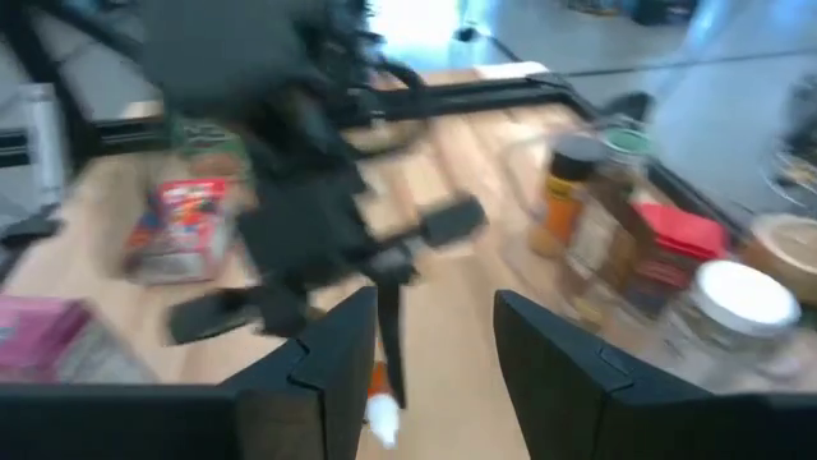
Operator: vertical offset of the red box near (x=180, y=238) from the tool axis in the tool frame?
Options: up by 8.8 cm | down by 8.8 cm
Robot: down by 8.8 cm
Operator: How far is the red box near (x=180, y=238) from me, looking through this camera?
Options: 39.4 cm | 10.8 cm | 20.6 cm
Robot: 39.4 cm
